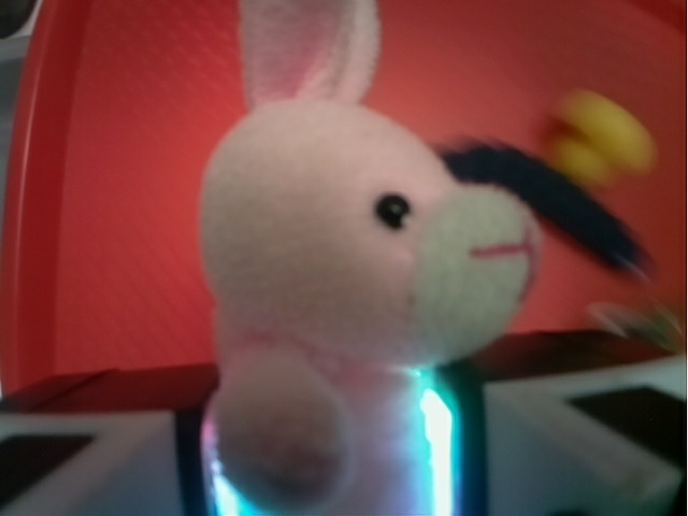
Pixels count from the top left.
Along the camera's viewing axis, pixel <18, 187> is 5 inches out.
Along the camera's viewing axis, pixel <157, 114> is 6 inches out.
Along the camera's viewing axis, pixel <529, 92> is 6 inches out.
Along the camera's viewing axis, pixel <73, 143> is 6 inches out.
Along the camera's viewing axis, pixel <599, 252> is 6 inches out.
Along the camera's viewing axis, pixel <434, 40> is 6 inches out.
